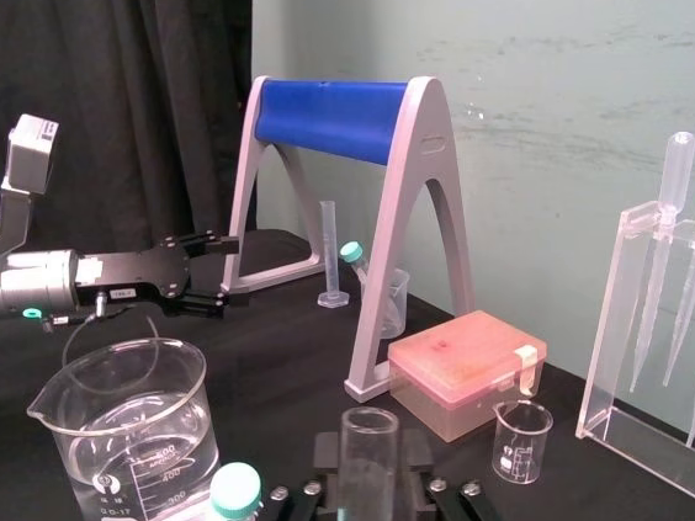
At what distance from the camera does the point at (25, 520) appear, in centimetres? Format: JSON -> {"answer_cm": 33}
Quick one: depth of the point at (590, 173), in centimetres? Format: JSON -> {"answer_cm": 67}
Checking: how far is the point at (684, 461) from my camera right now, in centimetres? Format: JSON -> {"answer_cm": 35}
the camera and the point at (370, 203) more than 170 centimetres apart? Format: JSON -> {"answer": false}
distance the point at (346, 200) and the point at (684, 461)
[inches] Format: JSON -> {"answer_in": 35}
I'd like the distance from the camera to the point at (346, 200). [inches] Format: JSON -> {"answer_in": 46}
